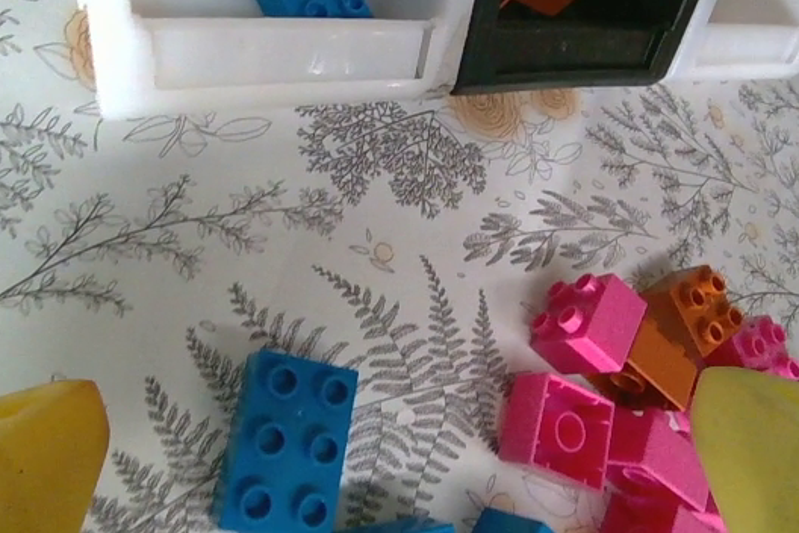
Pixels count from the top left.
**Question:** Pulling the small blue plastic lego brick at pixel (279, 483) to centre it in the picture: is the trailing edge its right or left side?
**Answer:** left

**Question:** Which edge of the bright pink brick at pixel (584, 332), left or right as the camera sees it, should a person grab to hold it at the end nearest the gripper?
**Answer:** left

**Question:** If someone pokes the right side of the small blue plastic lego brick at pixel (279, 483) from the camera's perspective, does it slide closer or farther with respect to the bright pink brick at pixel (584, 332)?
**Answer:** farther

